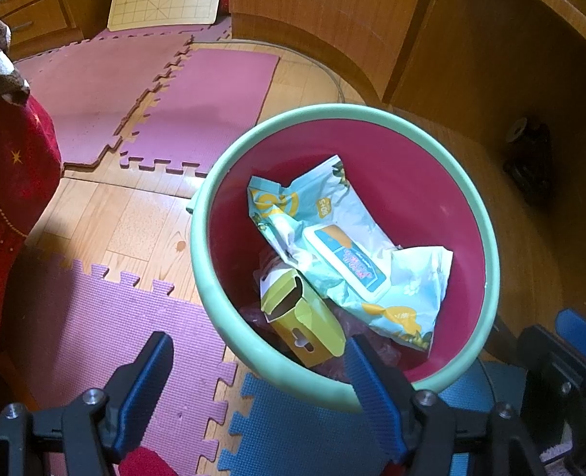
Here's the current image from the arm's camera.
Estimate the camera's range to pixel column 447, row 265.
Around 258 millimeters.
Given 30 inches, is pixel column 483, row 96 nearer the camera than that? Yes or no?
yes
